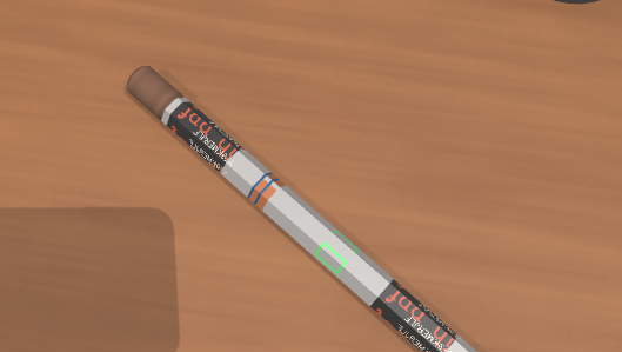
- At what distance from the camera does the spot at x=247, y=46 appear in m? Tell me briefly.
- 0.217 metres, roughly.
- Determine the distance from the pencil located at x=333, y=250 to the spot at x=616, y=147. [m] Tell me briefly.
- Around 0.085 metres.
- In this photo, does the pencil located at x=333, y=250 lie less than 0.3 metres from the point the shot was taken from? True or false?
- true
- Distance between the spot at x=555, y=59 and the spot at x=247, y=46 please
[m] Tell me briefly.
- Close to 0.088 metres.
- Estimate the distance from the camera to the spot at x=607, y=246. [m] Tell me briefly.
- It's 0.204 metres away.
